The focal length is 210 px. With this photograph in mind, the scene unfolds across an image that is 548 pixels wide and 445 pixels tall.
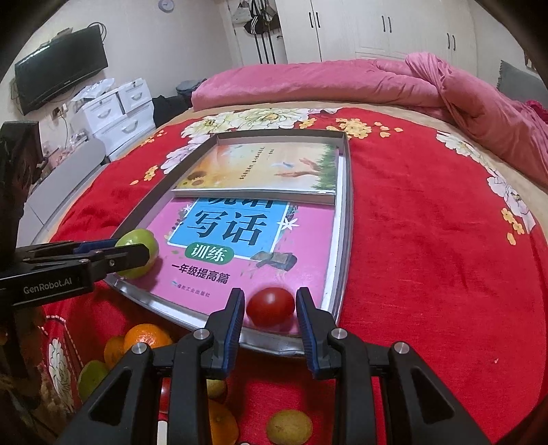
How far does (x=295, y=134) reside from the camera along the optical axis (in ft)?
0.983

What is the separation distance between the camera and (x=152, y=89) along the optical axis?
4.605 feet

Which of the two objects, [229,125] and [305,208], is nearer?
[305,208]

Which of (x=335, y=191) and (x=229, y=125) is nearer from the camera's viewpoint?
(x=335, y=191)

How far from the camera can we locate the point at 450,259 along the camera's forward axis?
0.137 meters

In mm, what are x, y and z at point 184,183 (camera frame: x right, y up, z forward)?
(-116, 74, 255)

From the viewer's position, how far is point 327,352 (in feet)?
0.225

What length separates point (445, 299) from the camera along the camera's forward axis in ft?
0.387

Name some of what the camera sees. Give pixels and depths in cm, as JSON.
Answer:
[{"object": "tomato", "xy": [271, 305], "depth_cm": 10.8}]

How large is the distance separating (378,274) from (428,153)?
240mm

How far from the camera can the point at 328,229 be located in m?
0.185

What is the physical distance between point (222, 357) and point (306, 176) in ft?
0.677

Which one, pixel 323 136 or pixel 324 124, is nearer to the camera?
pixel 323 136

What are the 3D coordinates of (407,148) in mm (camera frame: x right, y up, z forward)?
(207, 139, 251)

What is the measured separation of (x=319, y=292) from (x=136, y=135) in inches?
62.78

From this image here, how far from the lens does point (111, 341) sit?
0.397 feet

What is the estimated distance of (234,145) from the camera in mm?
326

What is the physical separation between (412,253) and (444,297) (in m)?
0.049
